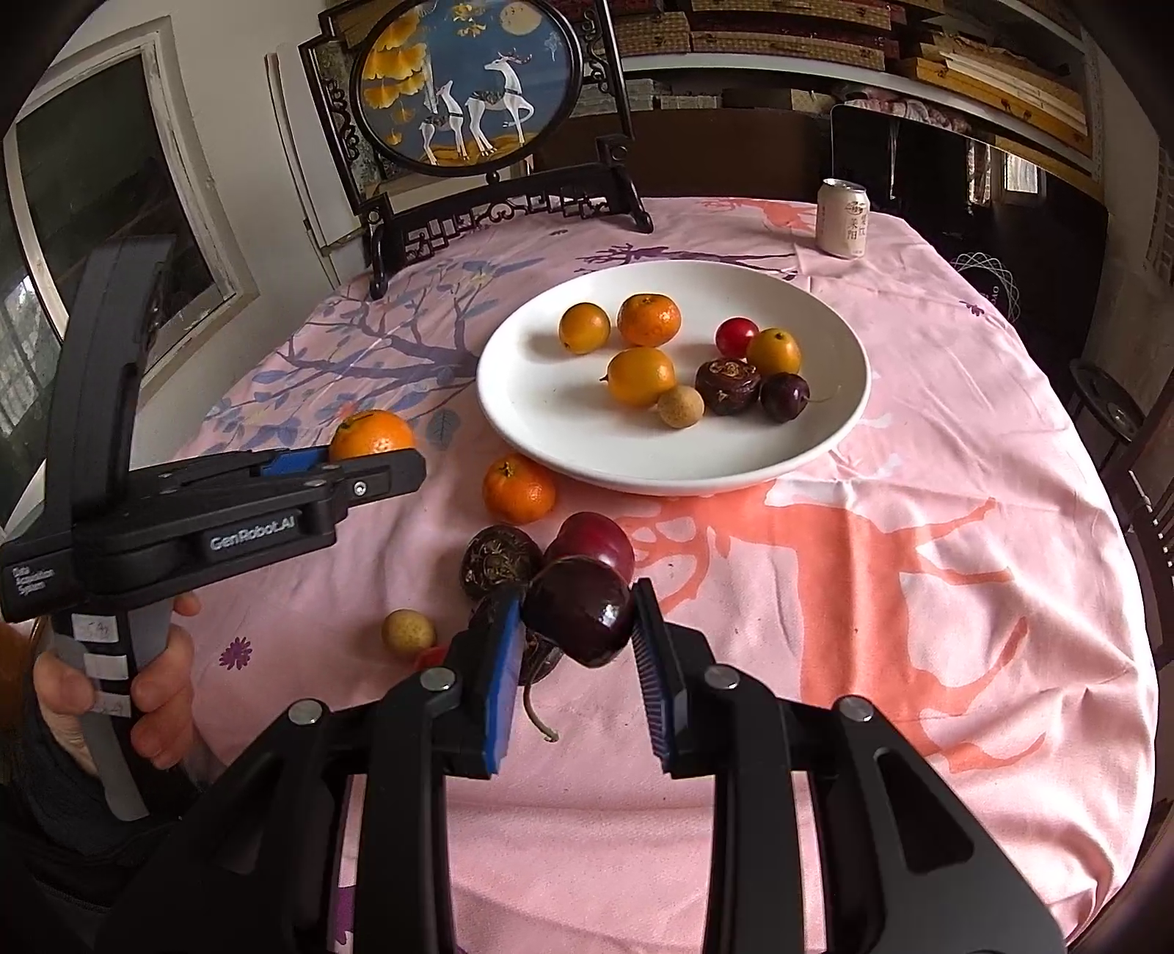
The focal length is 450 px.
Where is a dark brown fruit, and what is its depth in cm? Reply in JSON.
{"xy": [500, 563], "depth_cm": 19.8}
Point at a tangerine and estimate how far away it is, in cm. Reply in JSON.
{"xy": [519, 489], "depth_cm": 22.3}
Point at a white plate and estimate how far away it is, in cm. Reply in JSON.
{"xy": [559, 434], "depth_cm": 27.0}
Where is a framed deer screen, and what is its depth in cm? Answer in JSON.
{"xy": [471, 97], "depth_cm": 41.9}
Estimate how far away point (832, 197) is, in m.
0.38
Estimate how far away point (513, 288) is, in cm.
43.8
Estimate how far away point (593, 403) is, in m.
0.29
